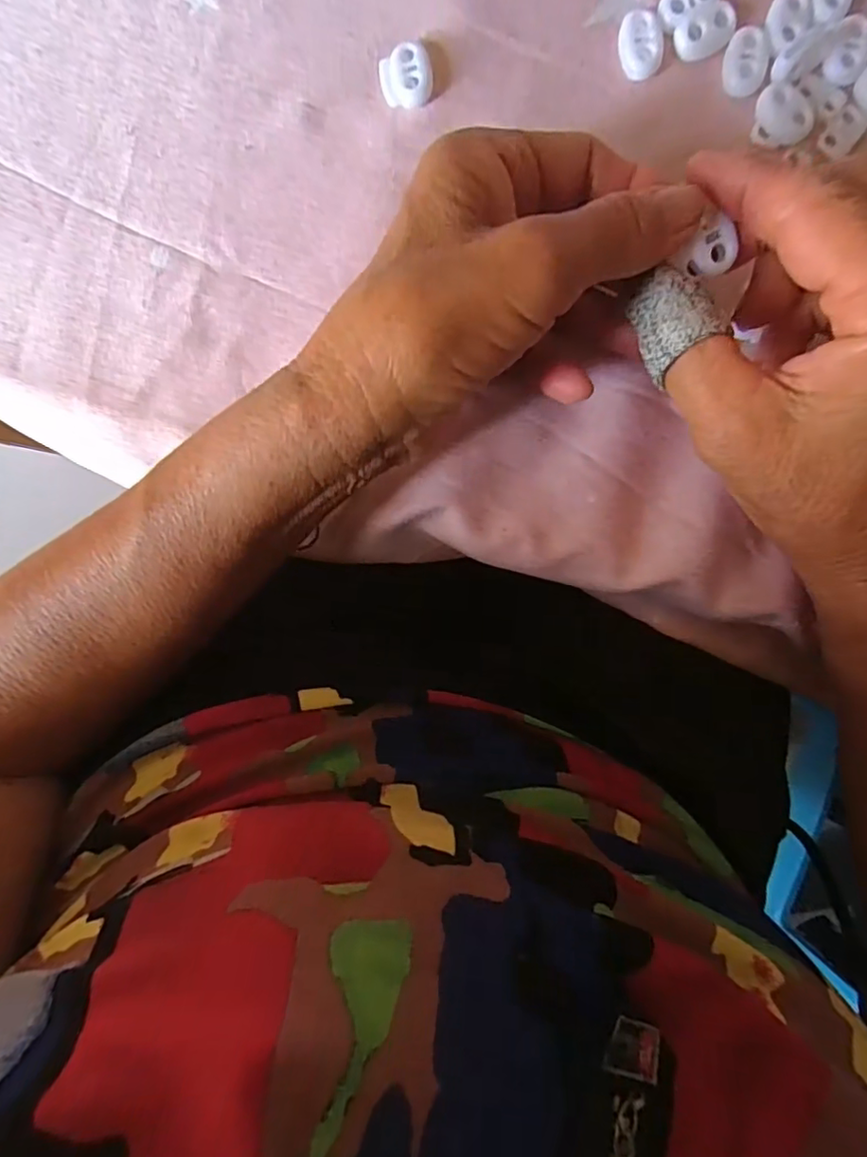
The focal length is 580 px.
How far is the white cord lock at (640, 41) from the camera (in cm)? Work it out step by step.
Endpoints: (640, 9), (640, 82)
Actual size ≈ 2.7 cm
Size in the image = 82 - 9 = 73 px
Depth = focal length * actual size / size in the image = 580 * 2.7 / 73 = 21.5 cm
